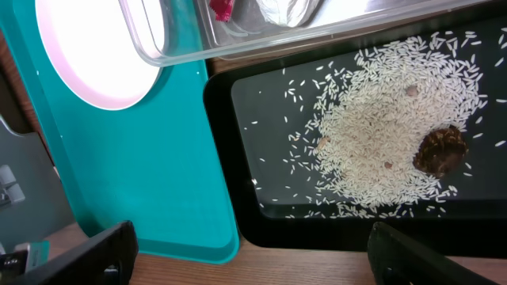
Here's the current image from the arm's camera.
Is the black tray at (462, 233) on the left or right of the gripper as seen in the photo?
Right.
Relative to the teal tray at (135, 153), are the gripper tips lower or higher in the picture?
Lower.
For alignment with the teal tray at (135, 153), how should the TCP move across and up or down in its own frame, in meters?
Left by 0.162 meters and down by 0.091 meters.
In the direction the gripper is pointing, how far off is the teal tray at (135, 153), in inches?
Approx. 9.5 inches.
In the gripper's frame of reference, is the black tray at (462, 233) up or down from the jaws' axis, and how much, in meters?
Down by 0.099 meters.
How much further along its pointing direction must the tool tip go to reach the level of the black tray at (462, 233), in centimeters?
Approx. 10.2 centimeters.
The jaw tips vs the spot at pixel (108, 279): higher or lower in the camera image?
Higher.
